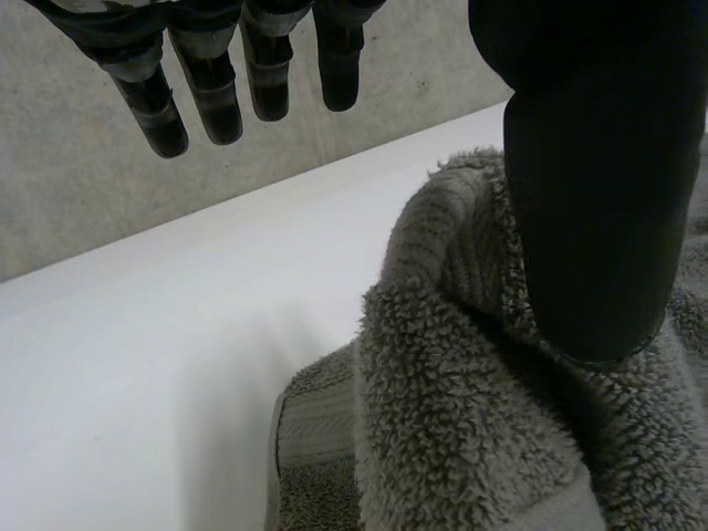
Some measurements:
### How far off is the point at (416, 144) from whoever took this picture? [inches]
27.9 in

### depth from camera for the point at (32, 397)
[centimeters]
33.1 cm

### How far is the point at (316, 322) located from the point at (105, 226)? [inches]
18.4 in

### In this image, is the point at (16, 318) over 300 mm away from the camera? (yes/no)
yes

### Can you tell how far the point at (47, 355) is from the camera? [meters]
0.382 m

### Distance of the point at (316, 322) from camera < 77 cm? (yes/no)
yes

